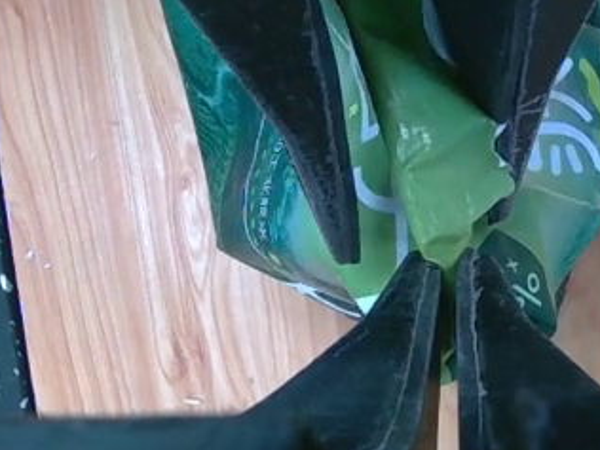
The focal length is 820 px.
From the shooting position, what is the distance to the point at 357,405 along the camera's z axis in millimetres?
82

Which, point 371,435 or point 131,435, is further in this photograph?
point 371,435

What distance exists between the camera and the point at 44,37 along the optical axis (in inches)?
14.44

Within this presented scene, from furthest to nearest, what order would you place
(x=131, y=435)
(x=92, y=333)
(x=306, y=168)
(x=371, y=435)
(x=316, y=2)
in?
1. (x=92, y=333)
2. (x=306, y=168)
3. (x=316, y=2)
4. (x=371, y=435)
5. (x=131, y=435)

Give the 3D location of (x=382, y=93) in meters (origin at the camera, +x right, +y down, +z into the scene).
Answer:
(0.014, -0.022, 0.135)

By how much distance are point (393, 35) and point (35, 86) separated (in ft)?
0.857

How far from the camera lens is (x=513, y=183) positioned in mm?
139

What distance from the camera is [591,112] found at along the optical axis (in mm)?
184

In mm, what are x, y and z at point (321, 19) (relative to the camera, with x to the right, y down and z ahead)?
(3, -26, 103)

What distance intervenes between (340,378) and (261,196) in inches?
5.11

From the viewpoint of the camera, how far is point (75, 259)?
0.350m

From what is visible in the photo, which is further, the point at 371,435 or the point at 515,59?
the point at 515,59

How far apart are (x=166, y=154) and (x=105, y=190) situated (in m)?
0.028

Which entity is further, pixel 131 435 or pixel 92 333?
pixel 92 333

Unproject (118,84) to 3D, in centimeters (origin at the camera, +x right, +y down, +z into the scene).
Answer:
(-7.4, -6.0, 35.7)

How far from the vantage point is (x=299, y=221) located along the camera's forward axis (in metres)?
0.189

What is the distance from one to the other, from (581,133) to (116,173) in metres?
0.219

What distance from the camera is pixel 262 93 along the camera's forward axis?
110 millimetres

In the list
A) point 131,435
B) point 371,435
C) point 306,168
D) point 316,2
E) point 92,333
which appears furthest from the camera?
point 92,333

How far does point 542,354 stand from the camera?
0.308ft

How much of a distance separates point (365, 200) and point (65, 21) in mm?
261

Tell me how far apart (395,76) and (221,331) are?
21.6 cm

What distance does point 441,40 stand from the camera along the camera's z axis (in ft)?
0.452
